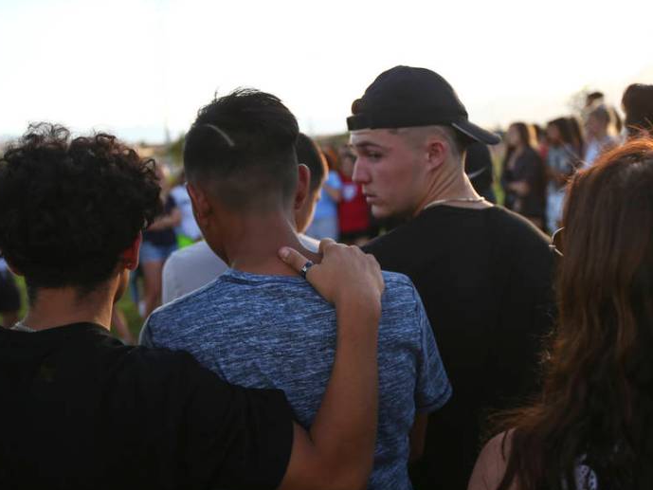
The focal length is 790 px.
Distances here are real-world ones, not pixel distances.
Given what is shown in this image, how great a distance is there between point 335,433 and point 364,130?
3.94 feet

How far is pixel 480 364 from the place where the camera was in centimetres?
229

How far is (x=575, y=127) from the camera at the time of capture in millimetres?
10863

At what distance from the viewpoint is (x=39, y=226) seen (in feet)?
5.09

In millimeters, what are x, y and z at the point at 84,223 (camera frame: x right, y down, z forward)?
(-479, -43, 1571)

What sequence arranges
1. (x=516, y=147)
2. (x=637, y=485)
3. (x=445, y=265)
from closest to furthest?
(x=637, y=485) → (x=445, y=265) → (x=516, y=147)

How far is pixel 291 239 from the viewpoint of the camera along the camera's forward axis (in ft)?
5.78

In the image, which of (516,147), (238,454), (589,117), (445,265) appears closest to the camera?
(238,454)

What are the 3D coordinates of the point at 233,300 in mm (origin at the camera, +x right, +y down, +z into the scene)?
(-194, 116, 1652)

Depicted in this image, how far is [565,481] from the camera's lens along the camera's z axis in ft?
4.31

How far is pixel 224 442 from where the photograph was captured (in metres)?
1.51

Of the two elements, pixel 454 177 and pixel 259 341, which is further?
pixel 454 177

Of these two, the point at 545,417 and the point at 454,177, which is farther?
the point at 454,177

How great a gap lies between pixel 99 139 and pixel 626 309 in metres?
1.10

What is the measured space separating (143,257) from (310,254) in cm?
642

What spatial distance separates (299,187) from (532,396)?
101 centimetres

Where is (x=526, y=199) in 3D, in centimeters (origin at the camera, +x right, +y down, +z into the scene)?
(269, -61, 1055)

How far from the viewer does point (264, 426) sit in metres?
1.53

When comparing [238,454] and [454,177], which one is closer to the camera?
[238,454]

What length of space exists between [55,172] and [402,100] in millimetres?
1198

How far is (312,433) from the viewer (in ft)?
5.22

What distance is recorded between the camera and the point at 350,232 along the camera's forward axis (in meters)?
10.3

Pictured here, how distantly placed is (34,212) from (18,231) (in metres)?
0.05
